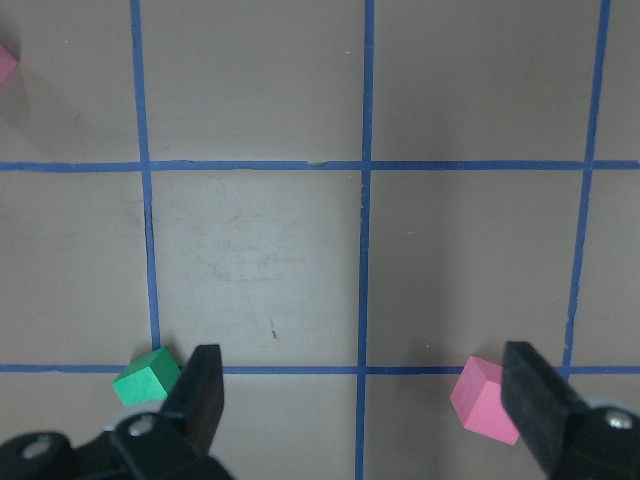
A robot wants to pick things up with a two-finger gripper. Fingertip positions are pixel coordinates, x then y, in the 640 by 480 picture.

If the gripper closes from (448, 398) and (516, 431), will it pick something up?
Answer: Yes

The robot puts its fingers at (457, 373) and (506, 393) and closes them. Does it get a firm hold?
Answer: Yes

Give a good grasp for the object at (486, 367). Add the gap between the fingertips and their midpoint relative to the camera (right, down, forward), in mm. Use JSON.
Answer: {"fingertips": [[451, 421], [499, 393]], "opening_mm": 61, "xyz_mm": [164, 189, 521]}

